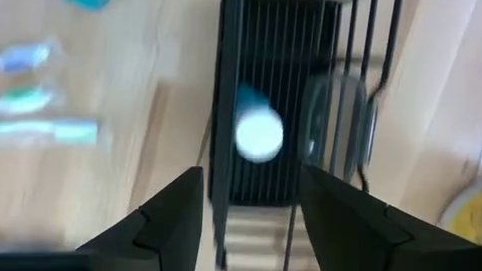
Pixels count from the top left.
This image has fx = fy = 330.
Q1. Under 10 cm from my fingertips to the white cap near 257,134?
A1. Yes.

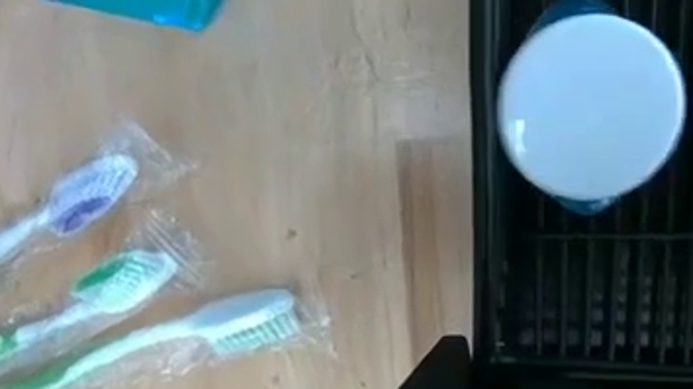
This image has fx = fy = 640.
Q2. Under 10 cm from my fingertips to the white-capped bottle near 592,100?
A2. Yes.

